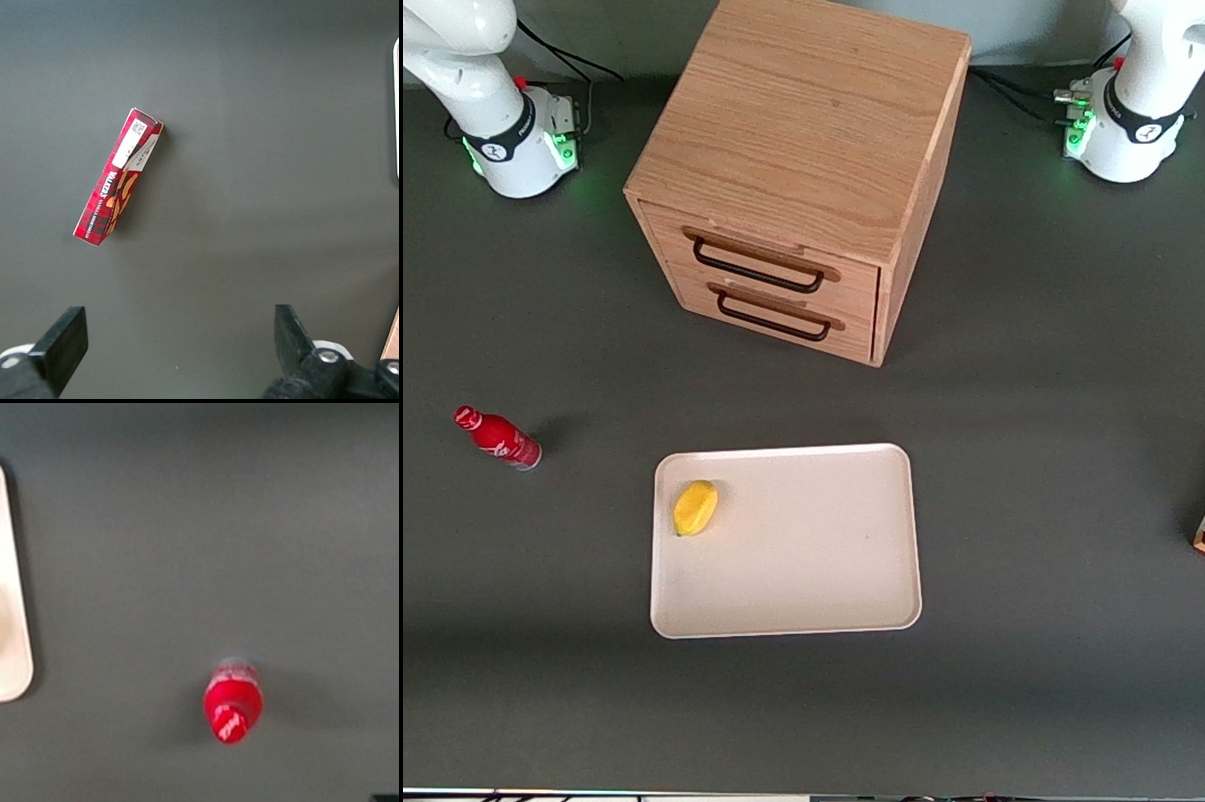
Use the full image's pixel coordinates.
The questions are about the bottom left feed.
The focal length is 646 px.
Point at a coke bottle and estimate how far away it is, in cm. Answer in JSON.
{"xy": [232, 704], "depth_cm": 54.8}
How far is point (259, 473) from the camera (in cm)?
66.6
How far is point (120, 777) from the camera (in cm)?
68.5
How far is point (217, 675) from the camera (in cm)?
64.0
